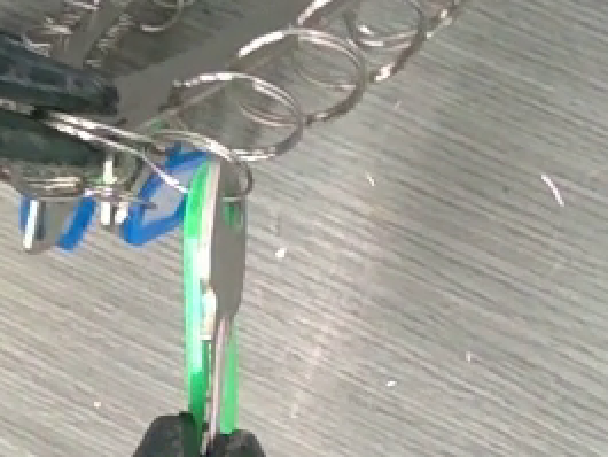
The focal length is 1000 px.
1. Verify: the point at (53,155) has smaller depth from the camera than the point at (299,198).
yes
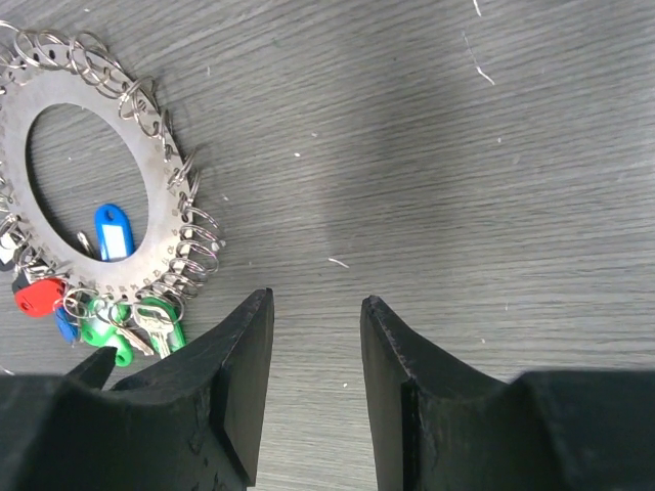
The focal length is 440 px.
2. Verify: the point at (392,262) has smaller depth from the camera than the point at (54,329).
yes
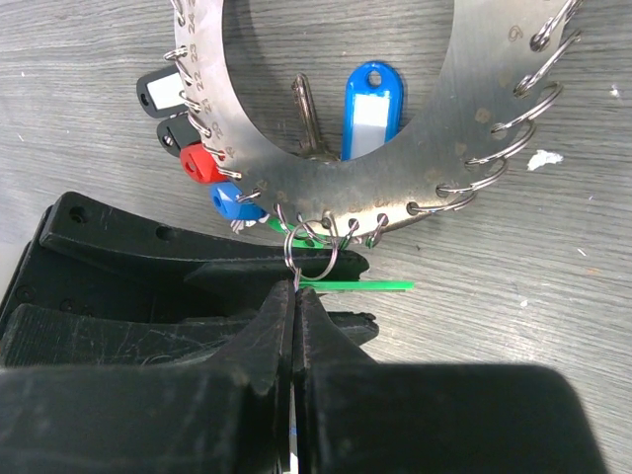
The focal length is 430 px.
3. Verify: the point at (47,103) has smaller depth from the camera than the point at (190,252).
no
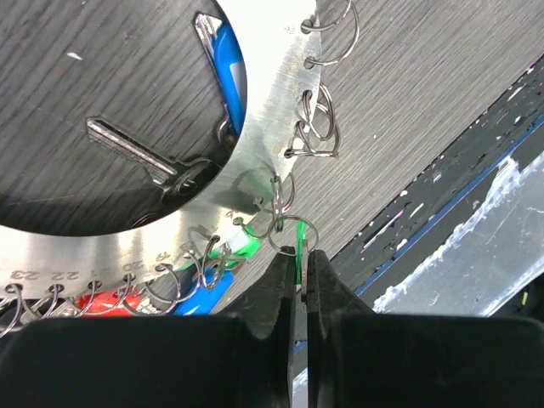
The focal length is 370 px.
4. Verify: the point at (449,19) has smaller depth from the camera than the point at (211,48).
no
